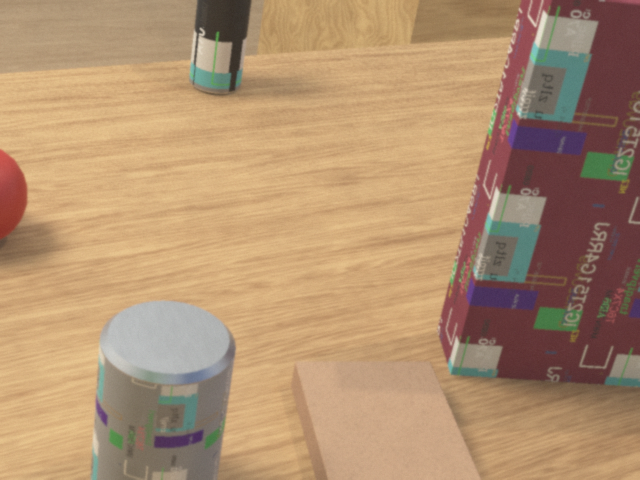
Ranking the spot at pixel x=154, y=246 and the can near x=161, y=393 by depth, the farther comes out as the spot at pixel x=154, y=246.
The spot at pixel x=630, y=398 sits 83 centimetres from the camera.
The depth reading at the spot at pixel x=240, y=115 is 113 centimetres.
